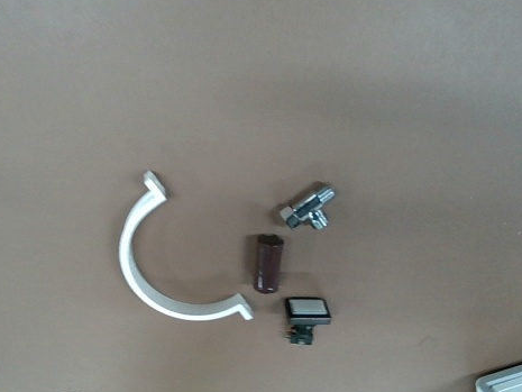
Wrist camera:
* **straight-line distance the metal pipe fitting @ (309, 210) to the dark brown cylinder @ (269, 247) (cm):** 6
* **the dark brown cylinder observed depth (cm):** 46
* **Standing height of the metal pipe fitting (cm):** 2
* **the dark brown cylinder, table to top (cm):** 2
